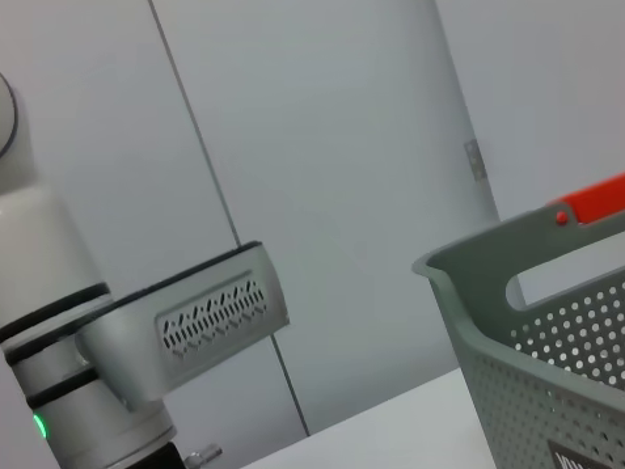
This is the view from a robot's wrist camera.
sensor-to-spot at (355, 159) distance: 0.87 m.
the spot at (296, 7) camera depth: 0.83 m.
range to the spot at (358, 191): 0.87 m.
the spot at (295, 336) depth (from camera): 0.86 m.
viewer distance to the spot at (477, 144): 0.87 m.
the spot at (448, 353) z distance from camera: 0.91 m.
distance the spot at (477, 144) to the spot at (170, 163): 0.33 m.
